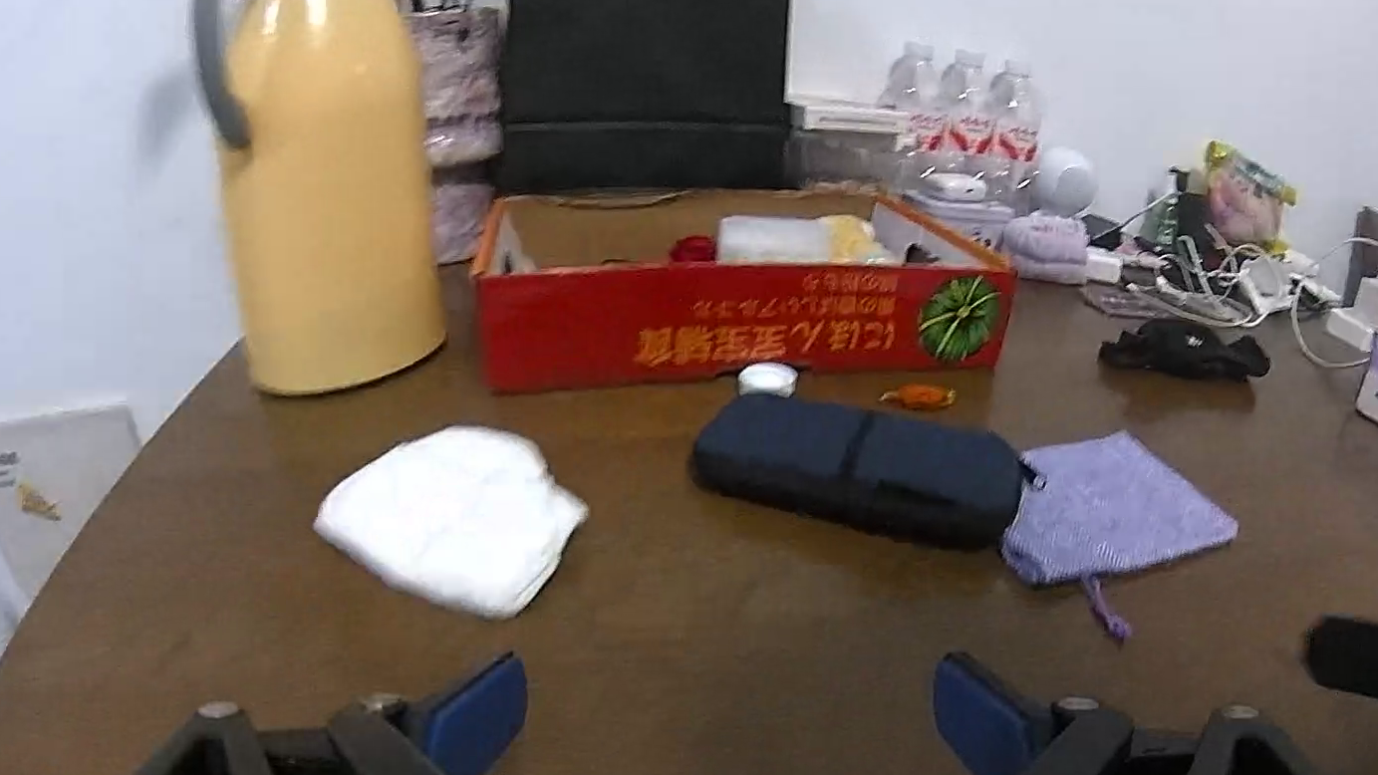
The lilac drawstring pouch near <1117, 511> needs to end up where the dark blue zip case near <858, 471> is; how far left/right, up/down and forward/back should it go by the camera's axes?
left: 13.0 cm, up: 1.8 cm, back: 2.2 cm

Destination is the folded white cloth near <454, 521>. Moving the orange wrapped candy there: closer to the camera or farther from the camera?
closer

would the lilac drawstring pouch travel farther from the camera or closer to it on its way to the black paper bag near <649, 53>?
farther

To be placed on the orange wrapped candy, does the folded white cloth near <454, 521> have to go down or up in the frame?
up

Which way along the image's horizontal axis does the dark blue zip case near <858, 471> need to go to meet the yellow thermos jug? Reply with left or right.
left

